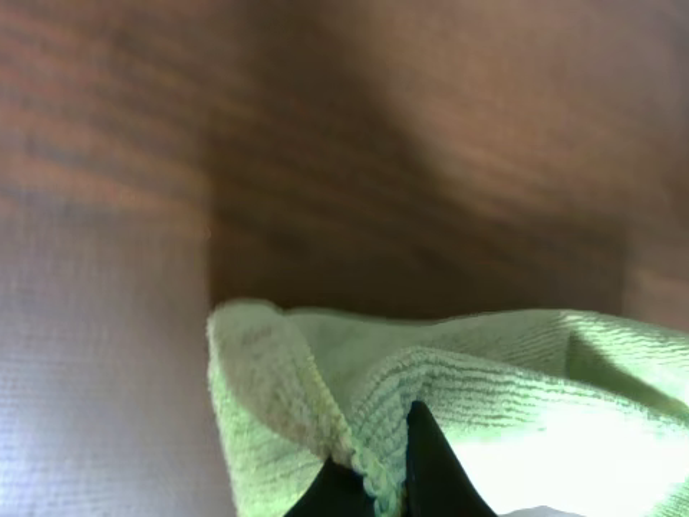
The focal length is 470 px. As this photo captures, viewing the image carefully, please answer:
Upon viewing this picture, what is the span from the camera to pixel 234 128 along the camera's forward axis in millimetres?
205

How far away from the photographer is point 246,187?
8.19 inches

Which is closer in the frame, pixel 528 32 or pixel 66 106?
pixel 66 106

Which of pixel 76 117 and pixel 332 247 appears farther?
pixel 332 247

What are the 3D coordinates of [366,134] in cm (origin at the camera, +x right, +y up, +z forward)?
(1.1, 6.1, 23.1)

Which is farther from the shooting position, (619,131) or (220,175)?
(619,131)

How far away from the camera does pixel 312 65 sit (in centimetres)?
21.8

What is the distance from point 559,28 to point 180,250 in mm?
261

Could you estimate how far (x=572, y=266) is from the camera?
295mm

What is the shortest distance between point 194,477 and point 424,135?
0.19 metres

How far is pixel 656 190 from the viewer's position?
0.33 meters

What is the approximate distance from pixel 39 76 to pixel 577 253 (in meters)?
0.30

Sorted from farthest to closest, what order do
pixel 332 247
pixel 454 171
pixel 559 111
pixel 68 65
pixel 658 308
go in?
pixel 658 308 > pixel 559 111 > pixel 454 171 > pixel 332 247 > pixel 68 65

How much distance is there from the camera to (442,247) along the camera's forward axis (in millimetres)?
252

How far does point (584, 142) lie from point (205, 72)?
0.777 feet

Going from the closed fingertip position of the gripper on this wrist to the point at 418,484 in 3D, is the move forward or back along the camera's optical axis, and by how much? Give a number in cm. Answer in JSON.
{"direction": "back", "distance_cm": 3.3}

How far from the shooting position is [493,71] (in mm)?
261

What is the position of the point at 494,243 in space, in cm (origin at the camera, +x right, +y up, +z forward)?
(8.8, 0.9, 26.6)

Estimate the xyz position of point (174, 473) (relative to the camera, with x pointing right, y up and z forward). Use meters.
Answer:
(-0.071, -0.090, 0.201)

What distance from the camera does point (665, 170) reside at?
333mm

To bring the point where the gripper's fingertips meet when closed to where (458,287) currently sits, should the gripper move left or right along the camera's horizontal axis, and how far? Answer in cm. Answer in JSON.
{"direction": "right", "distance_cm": 5.6}

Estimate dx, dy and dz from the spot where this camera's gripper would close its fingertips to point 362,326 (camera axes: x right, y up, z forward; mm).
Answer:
(1, 1, 132)

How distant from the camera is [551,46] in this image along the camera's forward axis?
27.9 centimetres

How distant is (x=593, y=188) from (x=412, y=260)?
15.2cm

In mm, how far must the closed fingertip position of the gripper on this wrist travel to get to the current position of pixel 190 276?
130

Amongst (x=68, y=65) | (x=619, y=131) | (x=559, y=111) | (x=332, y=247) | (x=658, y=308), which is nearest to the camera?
(x=68, y=65)

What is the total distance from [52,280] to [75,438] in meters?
0.06
